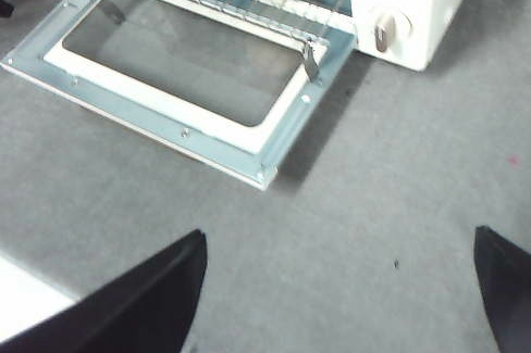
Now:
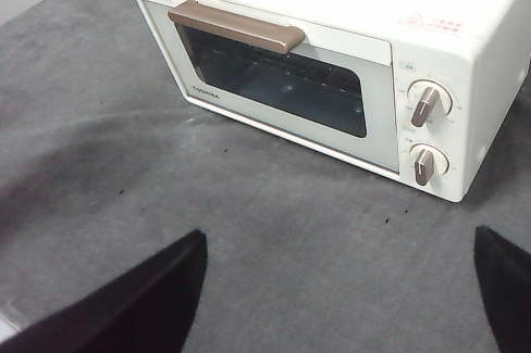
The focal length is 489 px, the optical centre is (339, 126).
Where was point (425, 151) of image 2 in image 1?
[386, 13]
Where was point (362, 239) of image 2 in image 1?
[321, 113]
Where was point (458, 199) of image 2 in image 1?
[422, 67]
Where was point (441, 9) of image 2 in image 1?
out of view
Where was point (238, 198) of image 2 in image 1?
[183, 75]
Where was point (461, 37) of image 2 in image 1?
out of view
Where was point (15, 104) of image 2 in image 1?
out of view
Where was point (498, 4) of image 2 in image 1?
out of view
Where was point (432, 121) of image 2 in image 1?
out of view
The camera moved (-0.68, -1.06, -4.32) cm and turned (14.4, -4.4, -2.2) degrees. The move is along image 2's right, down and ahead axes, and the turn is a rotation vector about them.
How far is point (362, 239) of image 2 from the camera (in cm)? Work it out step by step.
In image 1: (321, 113)
Lens distortion: small
With the camera's turn undone = (321, 113) rotated by (-14.4, 4.4, 2.2) degrees = (357, 238)
Parallax in x = 357 - 362 = -5 px, too small to triangulate
Estimated depth ≈ 48.4 cm
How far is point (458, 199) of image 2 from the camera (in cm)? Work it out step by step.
In image 1: (422, 67)
Lens distortion: small
With the camera's turn undone = (422, 67) rotated by (-14.4, 4.4, 2.2) degrees = (462, 195)
Parallax in x = 462 - 458 = 4 px, too small to triangulate
Estimated depth ≈ 46.9 cm
